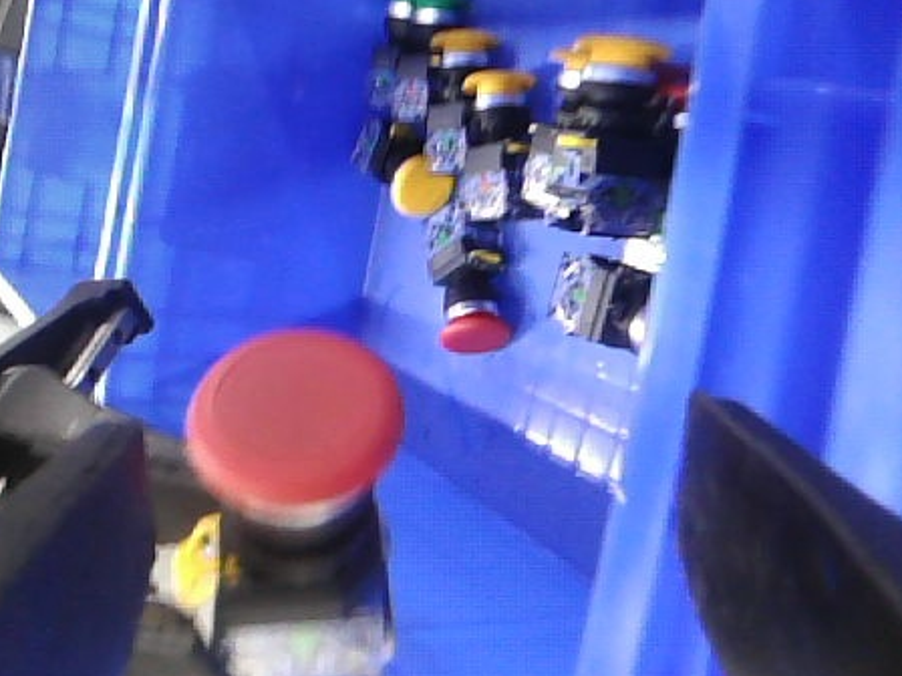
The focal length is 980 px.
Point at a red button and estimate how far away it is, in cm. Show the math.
Position in the image: (294, 421)
Edges: (188, 419), (401, 419)
Apparent size = 401 − 188 = 213 px
Real size ≈ 3.8 cm
Distance = focal length × real size / apparent size = 980 × 3.8 / 213 = 17.5 cm
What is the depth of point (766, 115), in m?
0.21
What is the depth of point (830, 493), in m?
0.09
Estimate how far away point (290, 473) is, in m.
0.17
